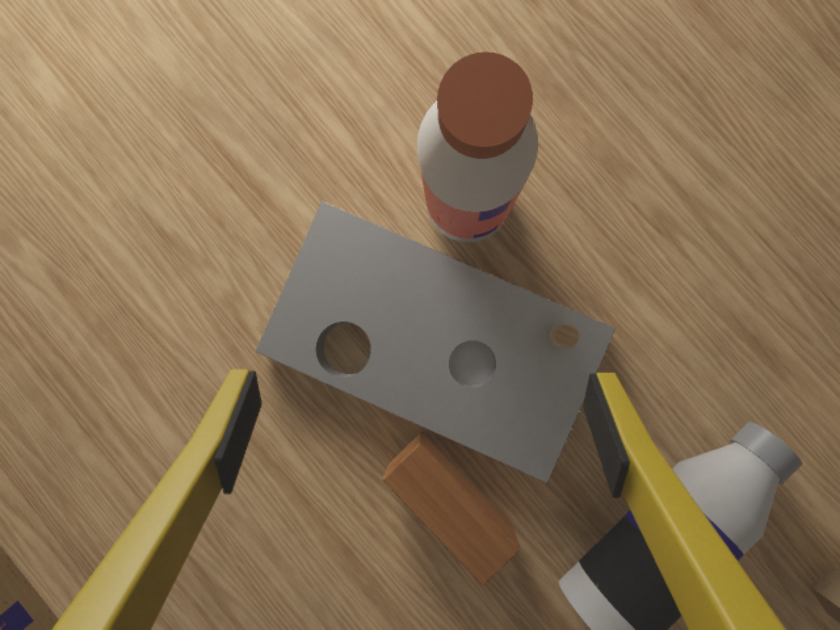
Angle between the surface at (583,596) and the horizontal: 54°
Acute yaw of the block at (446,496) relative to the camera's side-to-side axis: 46°
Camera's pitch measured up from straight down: 3°
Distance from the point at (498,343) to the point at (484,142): 14.4 cm
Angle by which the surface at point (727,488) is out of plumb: 54°
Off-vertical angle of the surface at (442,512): 90°
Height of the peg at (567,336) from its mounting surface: 1.7 cm
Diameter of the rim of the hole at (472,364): 2.5 cm
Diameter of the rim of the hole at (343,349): 3.0 cm
